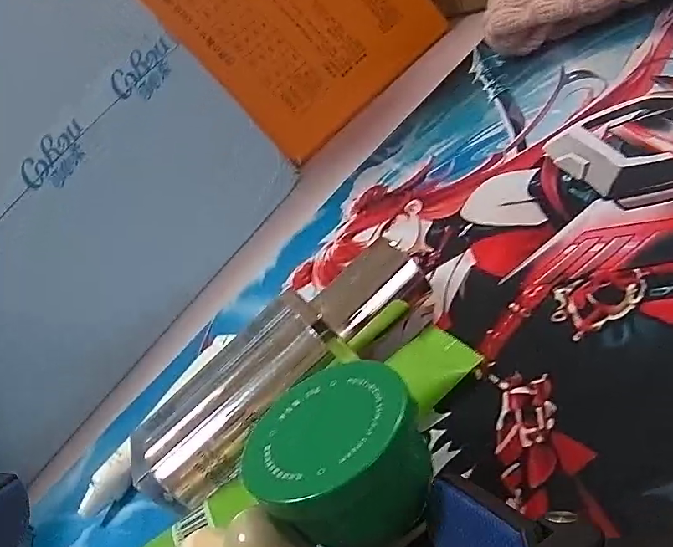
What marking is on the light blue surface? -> It has darker blue, script-style lettering that appears twice.
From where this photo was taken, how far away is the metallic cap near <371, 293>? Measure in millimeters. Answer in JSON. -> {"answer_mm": 213}
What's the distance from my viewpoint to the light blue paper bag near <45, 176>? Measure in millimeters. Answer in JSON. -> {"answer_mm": 374}
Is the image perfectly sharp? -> No, slightly soft and grainy
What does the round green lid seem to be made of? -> It seems to be made of plastic.
